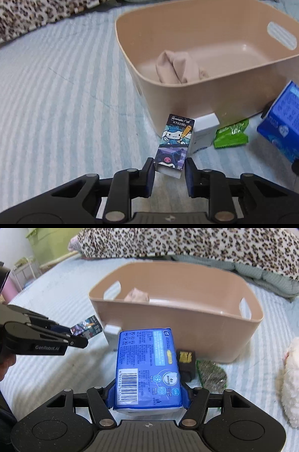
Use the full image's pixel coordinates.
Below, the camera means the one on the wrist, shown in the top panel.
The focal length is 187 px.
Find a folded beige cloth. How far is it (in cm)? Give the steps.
Location: (177, 66)
Edge pixels: (155, 67), (198, 66)
Size in the image = √((198 − 155)² + (67 − 66)²) = 43 px
Actual size ≈ 5.7 cm
Distance from the camera = focal length × actual size ÷ size in the image = 187 × 5.7 ÷ 43 = 24.8 cm
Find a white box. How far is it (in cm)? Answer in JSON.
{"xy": [205, 131], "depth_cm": 19.5}
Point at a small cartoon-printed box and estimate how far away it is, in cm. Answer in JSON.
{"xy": [174, 145], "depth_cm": 14.8}
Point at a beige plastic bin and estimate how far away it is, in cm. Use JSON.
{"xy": [220, 94], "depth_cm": 17.6}
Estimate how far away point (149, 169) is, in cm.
11.6
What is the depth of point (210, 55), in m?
0.36
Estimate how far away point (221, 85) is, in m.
0.17
